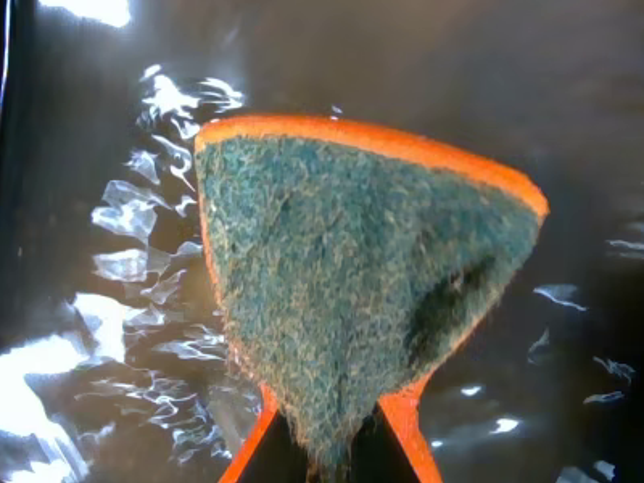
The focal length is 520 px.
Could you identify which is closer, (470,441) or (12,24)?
(12,24)

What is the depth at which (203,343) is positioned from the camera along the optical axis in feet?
0.458

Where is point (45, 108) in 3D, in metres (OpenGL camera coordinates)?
(-0.064, 0.031, -0.122)

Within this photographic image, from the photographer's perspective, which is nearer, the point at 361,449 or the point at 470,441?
the point at 361,449

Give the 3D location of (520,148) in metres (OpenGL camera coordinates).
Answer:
(0.052, 0.024, -0.135)

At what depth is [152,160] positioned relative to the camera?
0.418ft

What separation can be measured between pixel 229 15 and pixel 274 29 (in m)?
0.011

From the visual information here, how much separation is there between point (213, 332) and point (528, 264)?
88mm

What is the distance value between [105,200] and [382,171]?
0.078 metres

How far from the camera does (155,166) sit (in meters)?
0.128

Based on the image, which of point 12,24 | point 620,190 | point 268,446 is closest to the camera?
point 268,446

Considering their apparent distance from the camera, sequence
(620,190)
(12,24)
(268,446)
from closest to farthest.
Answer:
1. (268,446)
2. (12,24)
3. (620,190)

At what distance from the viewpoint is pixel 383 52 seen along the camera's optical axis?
12.6 cm

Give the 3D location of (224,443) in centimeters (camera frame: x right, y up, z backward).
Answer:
(-2.7, -5.7, -14.7)

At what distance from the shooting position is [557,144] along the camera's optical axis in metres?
0.135

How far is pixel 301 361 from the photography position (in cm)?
8.1

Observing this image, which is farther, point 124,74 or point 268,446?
point 124,74

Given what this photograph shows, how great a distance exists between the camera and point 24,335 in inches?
5.28

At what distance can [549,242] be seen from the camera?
0.142 m

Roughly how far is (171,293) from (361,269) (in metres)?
0.071

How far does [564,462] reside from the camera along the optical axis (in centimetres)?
15.4

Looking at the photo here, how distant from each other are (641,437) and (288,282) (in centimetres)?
11.7

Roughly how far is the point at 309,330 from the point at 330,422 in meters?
0.014
